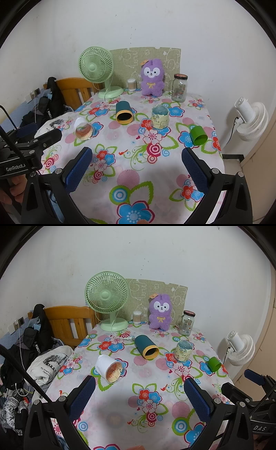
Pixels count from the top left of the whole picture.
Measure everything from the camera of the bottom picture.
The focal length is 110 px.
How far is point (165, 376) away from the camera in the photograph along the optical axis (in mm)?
349

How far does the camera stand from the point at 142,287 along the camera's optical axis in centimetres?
59.0

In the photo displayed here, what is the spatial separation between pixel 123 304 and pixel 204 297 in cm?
54.3

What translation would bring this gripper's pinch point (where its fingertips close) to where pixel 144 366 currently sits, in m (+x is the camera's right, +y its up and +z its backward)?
(0.019, -0.038, -0.254)

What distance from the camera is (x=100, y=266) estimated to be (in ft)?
1.651

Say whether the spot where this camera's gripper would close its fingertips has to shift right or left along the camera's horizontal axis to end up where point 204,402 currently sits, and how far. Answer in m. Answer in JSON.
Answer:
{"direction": "right", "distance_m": 0.053}

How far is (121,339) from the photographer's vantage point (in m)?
0.523

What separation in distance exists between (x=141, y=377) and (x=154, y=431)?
0.185 meters

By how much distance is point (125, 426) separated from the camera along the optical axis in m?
0.207

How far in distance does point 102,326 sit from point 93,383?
54.9cm

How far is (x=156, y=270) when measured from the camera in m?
0.514

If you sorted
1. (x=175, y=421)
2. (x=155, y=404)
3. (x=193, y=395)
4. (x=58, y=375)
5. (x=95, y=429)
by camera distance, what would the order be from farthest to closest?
(x=58, y=375) > (x=155, y=404) > (x=175, y=421) > (x=95, y=429) > (x=193, y=395)

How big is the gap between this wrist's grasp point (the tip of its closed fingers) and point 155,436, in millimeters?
195

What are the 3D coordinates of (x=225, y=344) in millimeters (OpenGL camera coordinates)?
(794, 20, -746)

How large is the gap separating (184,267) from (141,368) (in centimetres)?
63.6

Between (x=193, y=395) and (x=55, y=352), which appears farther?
(x=55, y=352)

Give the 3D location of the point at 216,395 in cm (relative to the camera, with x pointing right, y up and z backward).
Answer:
(27.3, -17.4, -26.9)

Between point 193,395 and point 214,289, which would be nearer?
point 193,395

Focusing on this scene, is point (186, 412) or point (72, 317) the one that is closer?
point (186, 412)

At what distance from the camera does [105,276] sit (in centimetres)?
38.5

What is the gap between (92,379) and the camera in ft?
0.339

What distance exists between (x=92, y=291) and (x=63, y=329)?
0.583m

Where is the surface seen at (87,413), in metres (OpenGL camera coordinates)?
(-0.139, -0.182, -0.219)

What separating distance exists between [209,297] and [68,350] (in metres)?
1.053

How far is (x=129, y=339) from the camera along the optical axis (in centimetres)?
51.4

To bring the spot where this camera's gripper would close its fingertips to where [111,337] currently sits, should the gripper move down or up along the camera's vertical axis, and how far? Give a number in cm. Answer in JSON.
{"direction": "up", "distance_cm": 7.8}

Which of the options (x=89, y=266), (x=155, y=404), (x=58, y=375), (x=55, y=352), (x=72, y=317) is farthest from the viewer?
(x=72, y=317)
